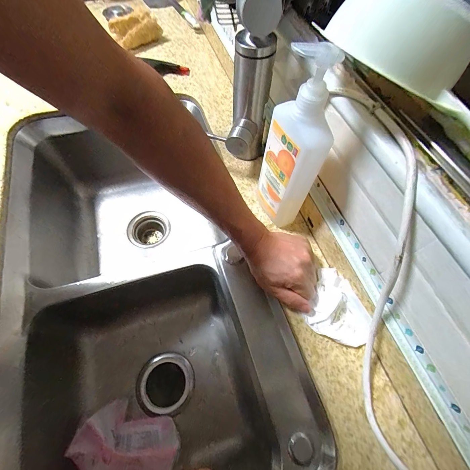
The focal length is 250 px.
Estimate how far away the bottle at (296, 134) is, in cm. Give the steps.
Edges: (322, 41), (280, 227)
Physical size ≈ 24.6 cm
Apparent size = sqrt((322 - 280)^2 + (227 - 41)^2) = 191 px
Distance = focal length * physical size / apparent size = 250 * 24.6 / 191 = 32.2 cm
